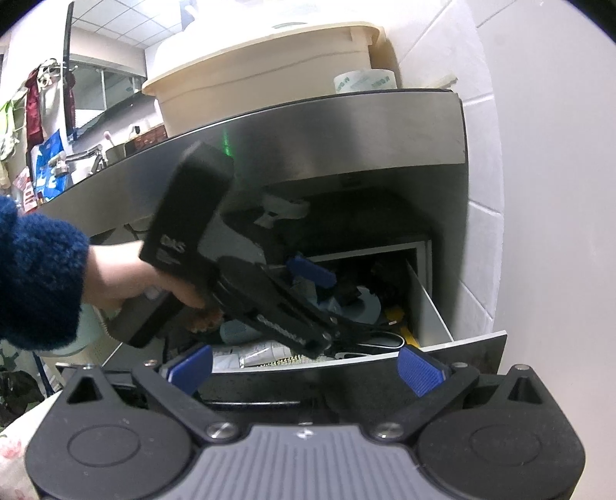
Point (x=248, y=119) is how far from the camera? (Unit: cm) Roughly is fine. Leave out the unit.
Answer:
23
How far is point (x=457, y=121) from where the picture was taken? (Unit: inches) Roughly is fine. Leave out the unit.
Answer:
9
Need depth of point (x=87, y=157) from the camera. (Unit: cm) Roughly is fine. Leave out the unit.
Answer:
65
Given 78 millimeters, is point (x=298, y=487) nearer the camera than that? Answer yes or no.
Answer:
yes
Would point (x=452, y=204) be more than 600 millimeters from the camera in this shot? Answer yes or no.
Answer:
no
